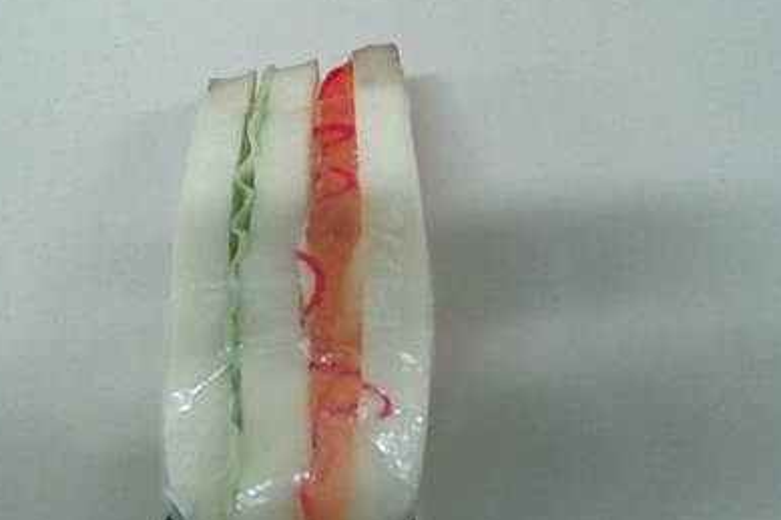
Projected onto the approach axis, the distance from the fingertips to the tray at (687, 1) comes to 0.07 metres.
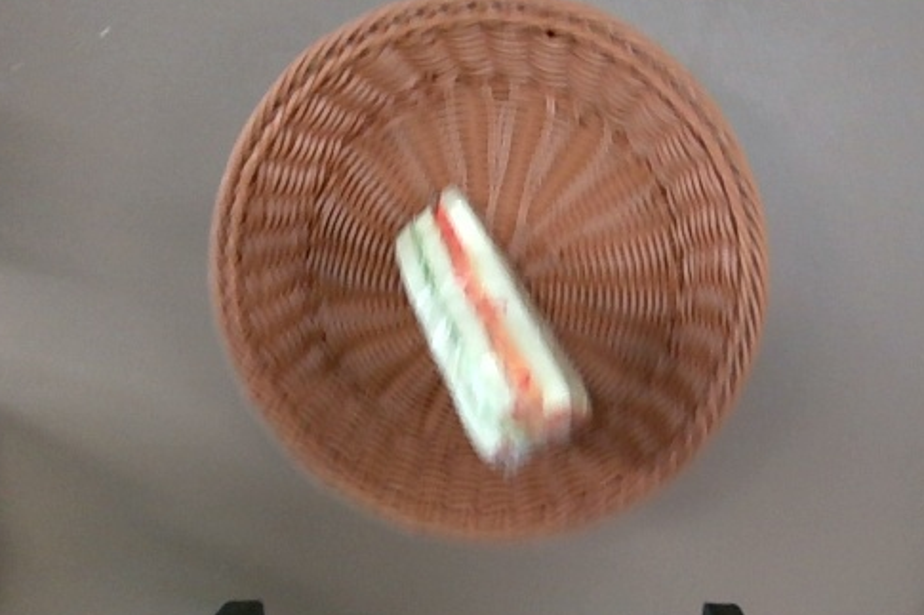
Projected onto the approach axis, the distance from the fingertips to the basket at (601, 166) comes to 0.27 metres.
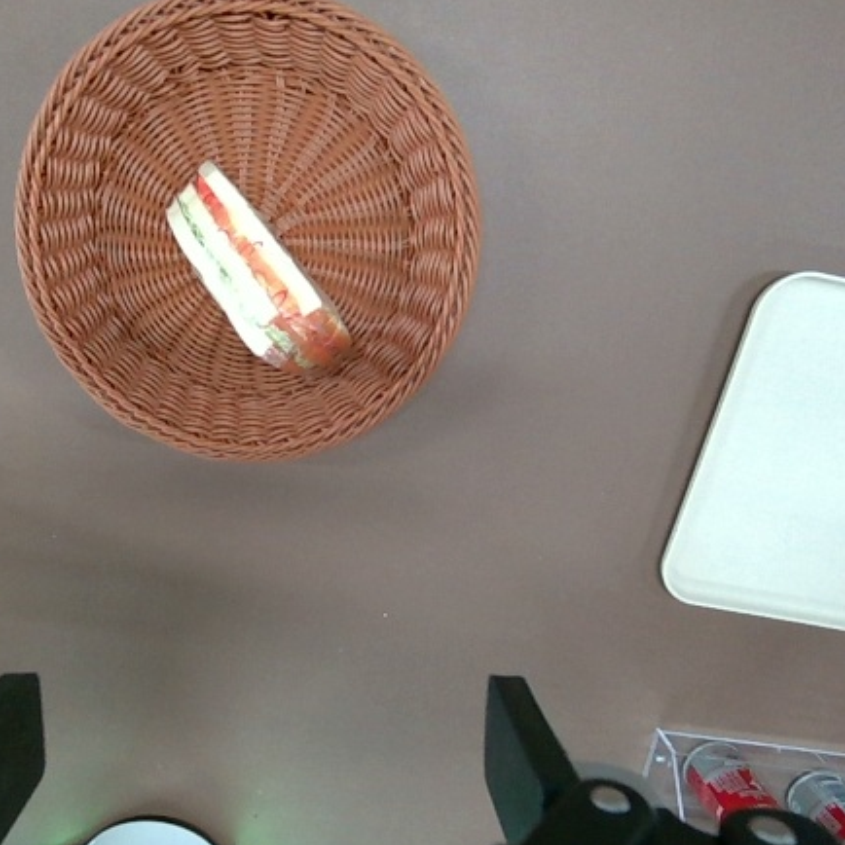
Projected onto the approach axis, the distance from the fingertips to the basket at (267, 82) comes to 0.37 metres.
